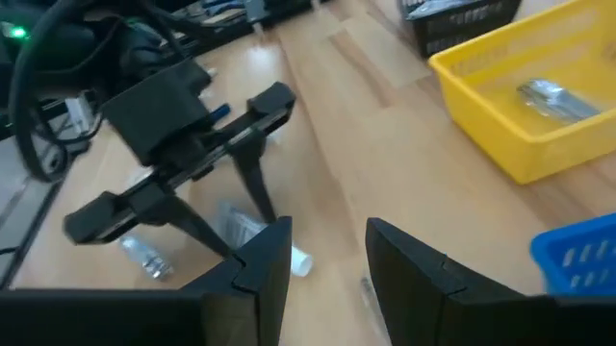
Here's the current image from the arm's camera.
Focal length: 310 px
If we only count the gripper's forward direction, how far is the black basket at pixel 454,25 from the fingertips? -> ~25.0 cm.
If the gripper were to line up with the black basket at pixel 454,25, would it shift left or right? -> Right.
